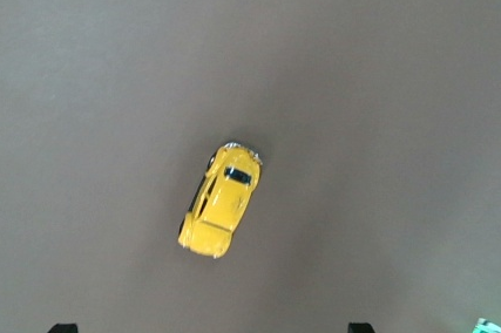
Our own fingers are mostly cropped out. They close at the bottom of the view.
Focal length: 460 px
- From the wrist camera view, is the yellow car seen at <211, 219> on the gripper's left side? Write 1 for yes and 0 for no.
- 1
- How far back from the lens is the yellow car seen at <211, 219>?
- 40 cm
